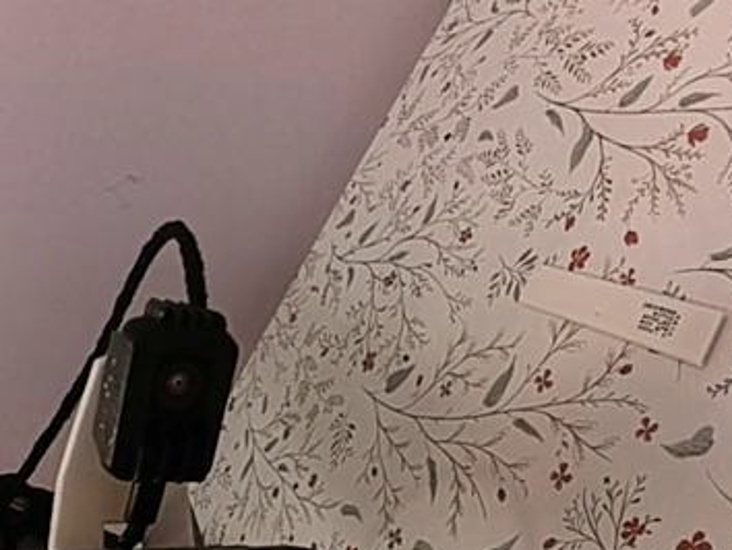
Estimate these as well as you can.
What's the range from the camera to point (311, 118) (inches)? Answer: From the lens, point (311, 118) is about 31.2 inches away.
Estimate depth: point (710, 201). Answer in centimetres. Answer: Measured from the camera, point (710, 201) is 35.1 centimetres away.
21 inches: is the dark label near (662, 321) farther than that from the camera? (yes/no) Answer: No
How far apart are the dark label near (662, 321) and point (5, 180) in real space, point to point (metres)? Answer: The 3D distance between the dark label near (662, 321) and point (5, 180) comes to 0.637 metres.
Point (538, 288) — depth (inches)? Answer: The depth of point (538, 288) is 17.1 inches.
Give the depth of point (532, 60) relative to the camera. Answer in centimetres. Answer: Relative to the camera, point (532, 60) sits at a depth of 56.9 centimetres.
